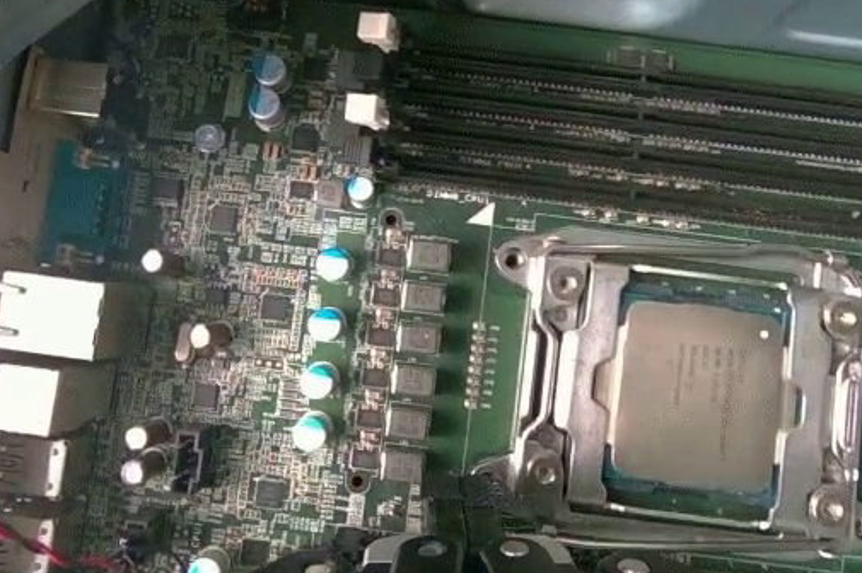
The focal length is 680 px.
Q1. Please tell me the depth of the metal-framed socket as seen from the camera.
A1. Approx. 0.168 metres.

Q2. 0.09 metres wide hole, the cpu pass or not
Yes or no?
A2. Yes.

